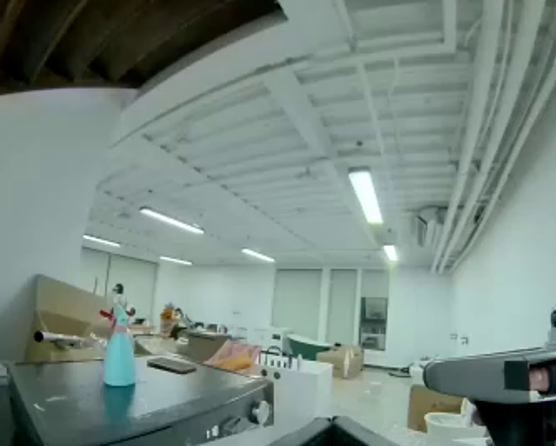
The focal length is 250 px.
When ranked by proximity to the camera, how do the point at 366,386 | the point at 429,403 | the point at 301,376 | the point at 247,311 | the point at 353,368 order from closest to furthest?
the point at 429,403, the point at 301,376, the point at 366,386, the point at 353,368, the point at 247,311

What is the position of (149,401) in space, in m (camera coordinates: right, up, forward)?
(-0.304, -0.366, 0.448)

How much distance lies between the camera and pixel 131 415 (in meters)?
0.373

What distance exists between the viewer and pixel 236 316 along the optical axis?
5.605 meters

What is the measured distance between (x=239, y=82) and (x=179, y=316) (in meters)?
5.615

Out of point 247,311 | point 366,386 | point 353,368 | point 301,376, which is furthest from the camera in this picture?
point 247,311

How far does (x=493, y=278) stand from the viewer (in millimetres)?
2174

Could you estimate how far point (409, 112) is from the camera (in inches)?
73.82

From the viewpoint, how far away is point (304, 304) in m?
5.405

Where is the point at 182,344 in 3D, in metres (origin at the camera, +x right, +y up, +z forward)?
(-2.400, -2.791, 5.543)

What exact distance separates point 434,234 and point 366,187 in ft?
6.476

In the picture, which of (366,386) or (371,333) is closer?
(366,386)

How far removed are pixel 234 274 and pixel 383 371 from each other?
4.136 m

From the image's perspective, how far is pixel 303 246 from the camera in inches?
214.73

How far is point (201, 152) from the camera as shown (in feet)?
9.769

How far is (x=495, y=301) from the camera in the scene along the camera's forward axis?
2.012 m

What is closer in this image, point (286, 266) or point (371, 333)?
point (371, 333)

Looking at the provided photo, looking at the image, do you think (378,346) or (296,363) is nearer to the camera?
(296,363)

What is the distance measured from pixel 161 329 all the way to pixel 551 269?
7051 mm

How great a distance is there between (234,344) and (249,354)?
0.437 meters

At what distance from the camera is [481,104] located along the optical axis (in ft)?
3.756

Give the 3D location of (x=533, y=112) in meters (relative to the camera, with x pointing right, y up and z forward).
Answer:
(1.390, 0.759, 1.012)

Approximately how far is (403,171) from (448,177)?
53.1 centimetres
